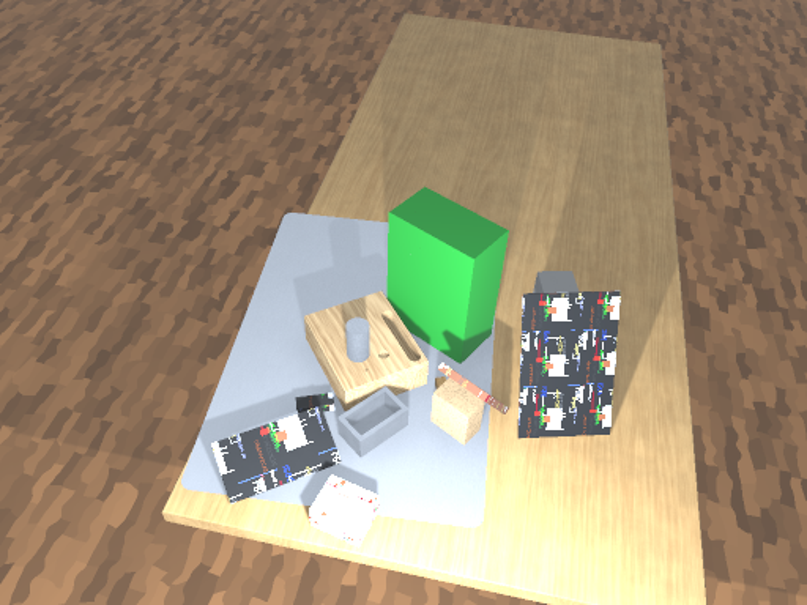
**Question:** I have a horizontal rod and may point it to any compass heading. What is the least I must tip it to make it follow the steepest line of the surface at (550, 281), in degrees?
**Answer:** 1°

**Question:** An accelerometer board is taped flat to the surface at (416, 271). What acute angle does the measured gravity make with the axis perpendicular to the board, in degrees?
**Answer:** 90°

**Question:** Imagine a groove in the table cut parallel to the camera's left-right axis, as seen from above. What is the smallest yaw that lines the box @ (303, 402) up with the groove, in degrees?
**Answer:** 10°

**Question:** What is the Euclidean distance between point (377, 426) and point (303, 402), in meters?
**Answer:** 0.134 m

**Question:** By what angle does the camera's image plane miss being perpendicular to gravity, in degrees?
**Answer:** 44°

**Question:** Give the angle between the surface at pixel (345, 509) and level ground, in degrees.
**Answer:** 0°

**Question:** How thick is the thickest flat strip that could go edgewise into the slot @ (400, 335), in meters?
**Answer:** 0.021 m

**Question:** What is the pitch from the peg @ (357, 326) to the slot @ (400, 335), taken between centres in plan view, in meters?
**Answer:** 0.079 m

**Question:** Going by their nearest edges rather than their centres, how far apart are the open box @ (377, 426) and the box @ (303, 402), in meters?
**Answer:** 0.038 m

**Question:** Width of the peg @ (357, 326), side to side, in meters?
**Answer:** 0.036 m

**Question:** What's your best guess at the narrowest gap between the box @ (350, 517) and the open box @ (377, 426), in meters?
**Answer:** 0.065 m

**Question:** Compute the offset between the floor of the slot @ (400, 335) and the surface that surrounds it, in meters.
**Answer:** 0.021 m

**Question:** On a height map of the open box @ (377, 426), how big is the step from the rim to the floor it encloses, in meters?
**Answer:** 0.035 m

